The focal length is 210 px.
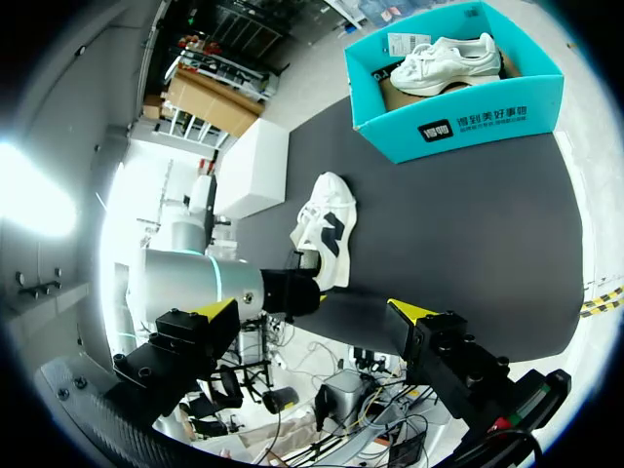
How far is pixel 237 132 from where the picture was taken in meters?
3.36

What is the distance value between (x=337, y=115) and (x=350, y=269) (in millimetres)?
463

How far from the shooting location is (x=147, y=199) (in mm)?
3453

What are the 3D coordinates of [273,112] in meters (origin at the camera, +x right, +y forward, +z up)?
(-0.605, 2.720, 1.776)

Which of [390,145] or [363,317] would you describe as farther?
[363,317]

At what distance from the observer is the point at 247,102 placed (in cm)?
279.7

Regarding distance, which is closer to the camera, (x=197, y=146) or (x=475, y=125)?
(x=475, y=125)

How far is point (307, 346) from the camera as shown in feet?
5.00

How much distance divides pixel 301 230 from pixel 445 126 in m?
0.35

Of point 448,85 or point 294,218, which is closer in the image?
point 448,85

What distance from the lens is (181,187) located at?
4.04 meters

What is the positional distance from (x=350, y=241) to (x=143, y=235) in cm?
170.5

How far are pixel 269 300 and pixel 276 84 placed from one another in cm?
367.0

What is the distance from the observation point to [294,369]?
1596 millimetres

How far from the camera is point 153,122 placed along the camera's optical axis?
11.080ft

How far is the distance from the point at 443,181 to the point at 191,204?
200.7cm

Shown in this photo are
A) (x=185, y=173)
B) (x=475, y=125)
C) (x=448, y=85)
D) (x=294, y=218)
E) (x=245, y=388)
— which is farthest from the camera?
(x=185, y=173)

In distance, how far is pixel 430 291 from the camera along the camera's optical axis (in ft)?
1.08

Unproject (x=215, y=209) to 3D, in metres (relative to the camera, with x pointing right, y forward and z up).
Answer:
(-0.445, 0.867, 0.097)

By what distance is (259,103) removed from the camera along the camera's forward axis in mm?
3106

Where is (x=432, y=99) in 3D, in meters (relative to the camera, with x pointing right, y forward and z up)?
(0.167, 0.212, 0.183)

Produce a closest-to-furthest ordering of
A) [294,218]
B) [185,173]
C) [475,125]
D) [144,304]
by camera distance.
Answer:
1. [144,304]
2. [475,125]
3. [294,218]
4. [185,173]

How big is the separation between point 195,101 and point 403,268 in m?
3.75
